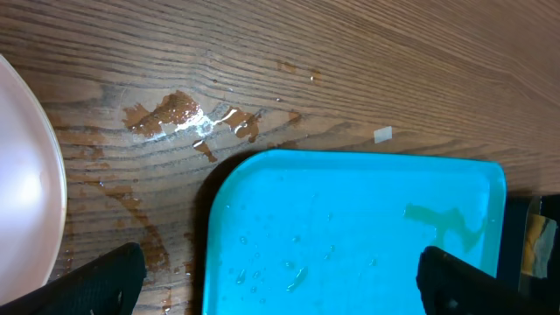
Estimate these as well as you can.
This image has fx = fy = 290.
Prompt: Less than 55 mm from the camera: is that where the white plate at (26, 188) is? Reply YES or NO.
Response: NO

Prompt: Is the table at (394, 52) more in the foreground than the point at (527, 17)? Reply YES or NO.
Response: YES

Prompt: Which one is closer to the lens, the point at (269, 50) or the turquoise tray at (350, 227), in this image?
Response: the point at (269, 50)

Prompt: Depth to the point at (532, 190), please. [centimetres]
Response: 48.5 cm

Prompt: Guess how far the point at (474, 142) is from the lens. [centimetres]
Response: 36.8 cm

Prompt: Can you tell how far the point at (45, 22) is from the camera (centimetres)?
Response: 13.9 cm

